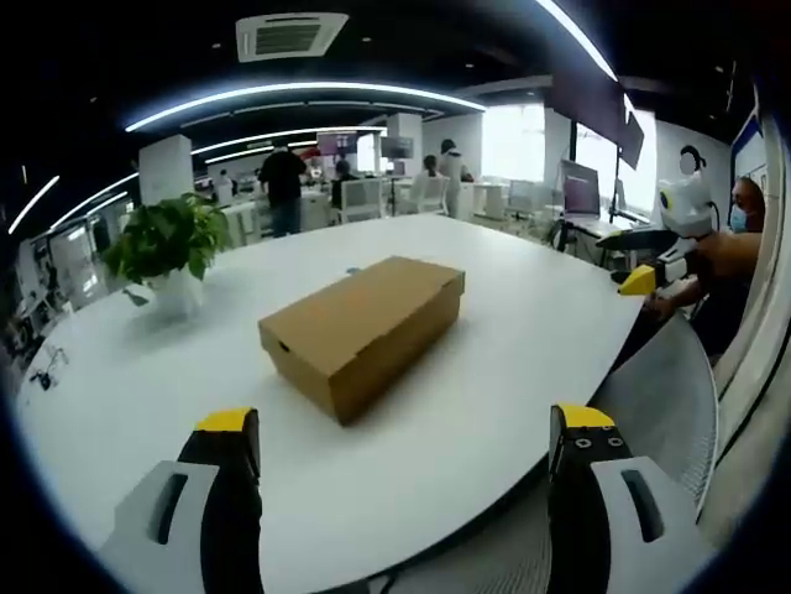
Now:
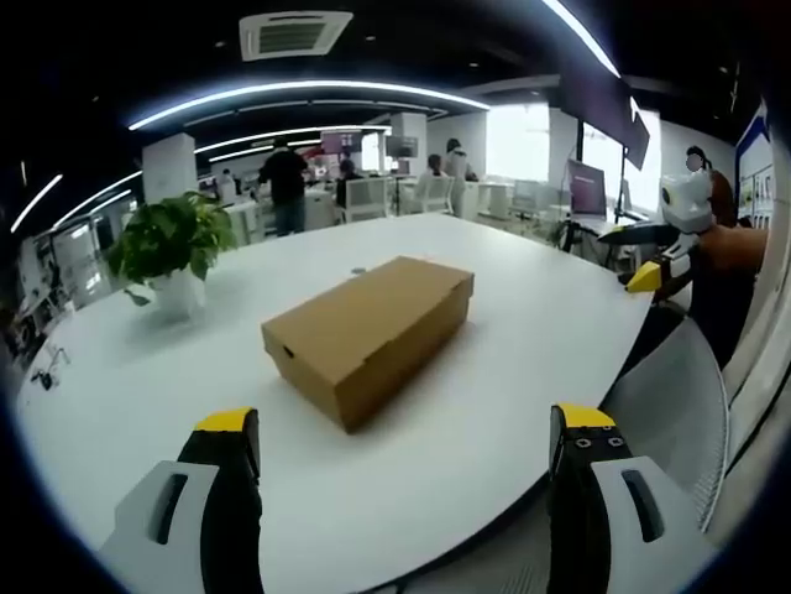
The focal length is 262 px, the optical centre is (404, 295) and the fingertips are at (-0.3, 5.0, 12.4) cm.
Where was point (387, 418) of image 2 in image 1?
[381, 412]
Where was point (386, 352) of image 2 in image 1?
[378, 346]
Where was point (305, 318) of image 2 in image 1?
[300, 315]
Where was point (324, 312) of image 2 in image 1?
[319, 309]
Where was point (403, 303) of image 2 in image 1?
[395, 300]
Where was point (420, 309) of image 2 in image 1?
[412, 306]
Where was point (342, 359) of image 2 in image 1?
[335, 353]
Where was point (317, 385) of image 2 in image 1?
[311, 378]
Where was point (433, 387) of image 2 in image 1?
[426, 383]
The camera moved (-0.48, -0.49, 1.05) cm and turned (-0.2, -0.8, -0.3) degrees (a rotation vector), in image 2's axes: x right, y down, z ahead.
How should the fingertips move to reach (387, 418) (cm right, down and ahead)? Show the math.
In image 1: (381, 412)
Lens distortion: small
Without the rotation = (381, 412) rotated by (0.2, 0.8, 0.3) degrees = (384, 411)
Disparity in y = 411 - 418 = -7 px, too small to triangulate
Depth ≈ 28.5 cm
Right of the camera ≈ -2.1 cm
Down from the camera ≈ 14.6 cm
From the fingertips = (right, down, depth) - fingertips = (-2.1, 14.6, 28.5) - (-0.3, 5.0, 12.4) = (-1.8, 9.6, 16.1) cm
Between the fingers? no
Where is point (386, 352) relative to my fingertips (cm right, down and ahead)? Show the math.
In image 1: (378, 346)
Lens distortion: small
Without the rotation = (378, 346) rotated by (0.2, 0.8, 0.3) degrees = (381, 345)
Disparity in y = 345 - 352 = -7 px, too small to triangulate
Depth ≈ 27.4 cm
Right of the camera ≈ -2.0 cm
Down from the camera ≈ 6.1 cm
From the fingertips = (right, down, depth) - fingertips = (-2.0, 6.1, 27.4) - (-0.3, 5.0, 12.4) = (-1.7, 1.1, 15.0) cm
Between the fingers? no
